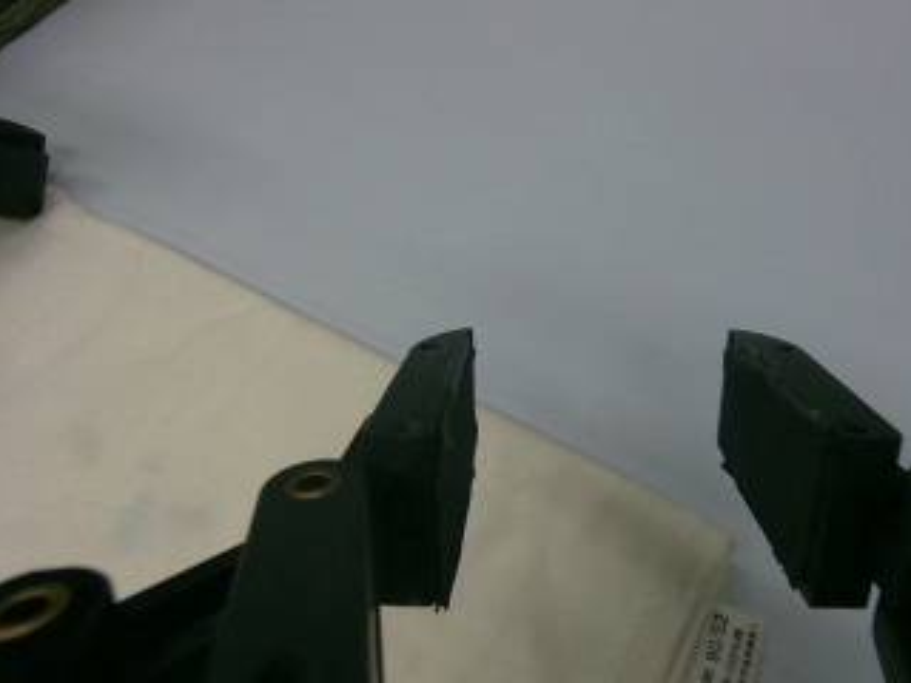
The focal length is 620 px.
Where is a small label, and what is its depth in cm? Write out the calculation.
Location: (724, 647)
Edges: (690, 643), (764, 643)
Apparent size = 764 - 690 = 74 px
Real size ≈ 1.5 cm
Distance from the camera = focal length * real size / apparent size = 620 * 1.5 / 74 = 12.6 cm
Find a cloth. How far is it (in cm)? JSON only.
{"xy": [158, 428], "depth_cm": 16.6}
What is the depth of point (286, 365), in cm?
17.1
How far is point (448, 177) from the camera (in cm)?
20.5
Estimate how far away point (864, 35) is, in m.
0.217
